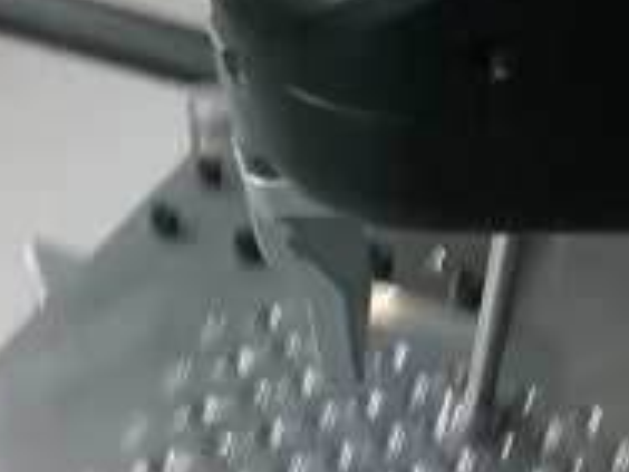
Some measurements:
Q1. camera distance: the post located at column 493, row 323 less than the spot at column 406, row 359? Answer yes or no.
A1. yes

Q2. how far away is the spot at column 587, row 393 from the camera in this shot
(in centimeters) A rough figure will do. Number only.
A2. 29

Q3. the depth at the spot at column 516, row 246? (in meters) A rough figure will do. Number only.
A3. 0.24

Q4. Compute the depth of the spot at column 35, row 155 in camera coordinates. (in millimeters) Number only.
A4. 1537

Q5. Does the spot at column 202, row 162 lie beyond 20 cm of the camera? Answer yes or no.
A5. yes

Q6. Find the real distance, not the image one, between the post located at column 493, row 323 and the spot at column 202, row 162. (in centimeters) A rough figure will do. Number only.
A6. 15

